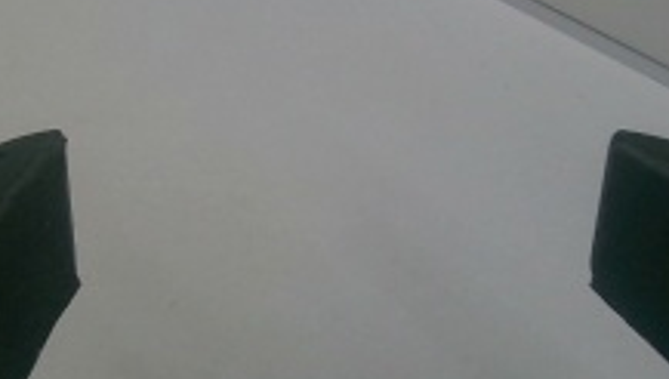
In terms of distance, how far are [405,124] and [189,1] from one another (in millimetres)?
103

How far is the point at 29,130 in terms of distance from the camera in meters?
0.206

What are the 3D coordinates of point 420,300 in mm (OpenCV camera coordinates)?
(23, 30, 191)

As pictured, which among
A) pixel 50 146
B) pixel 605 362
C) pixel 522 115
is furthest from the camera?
pixel 522 115

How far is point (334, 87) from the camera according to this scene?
0.794 feet

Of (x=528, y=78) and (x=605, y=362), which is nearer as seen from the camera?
(x=605, y=362)

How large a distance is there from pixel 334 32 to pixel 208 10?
52 mm

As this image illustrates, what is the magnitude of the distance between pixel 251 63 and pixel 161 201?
7.2cm

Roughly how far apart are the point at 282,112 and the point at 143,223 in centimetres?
6.5

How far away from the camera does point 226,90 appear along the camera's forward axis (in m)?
0.233

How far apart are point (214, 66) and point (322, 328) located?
0.108 m

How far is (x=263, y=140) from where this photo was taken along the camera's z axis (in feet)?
0.723

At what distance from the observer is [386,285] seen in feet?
0.631

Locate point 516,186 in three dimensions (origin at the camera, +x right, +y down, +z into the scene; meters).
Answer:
(0.058, -0.002, 0.224)

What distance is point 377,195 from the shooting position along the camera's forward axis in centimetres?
21.3

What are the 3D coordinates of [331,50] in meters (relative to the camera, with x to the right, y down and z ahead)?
(-0.002, -0.053, 0.256)

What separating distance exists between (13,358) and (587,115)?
22.3 centimetres

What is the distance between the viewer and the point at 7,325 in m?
0.074

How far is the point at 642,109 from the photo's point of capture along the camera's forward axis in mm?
259

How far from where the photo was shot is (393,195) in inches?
8.41

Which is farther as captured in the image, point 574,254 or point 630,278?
point 574,254

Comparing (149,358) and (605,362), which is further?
(605,362)

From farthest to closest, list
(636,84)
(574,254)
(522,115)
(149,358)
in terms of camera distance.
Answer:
(636,84) > (522,115) > (574,254) > (149,358)
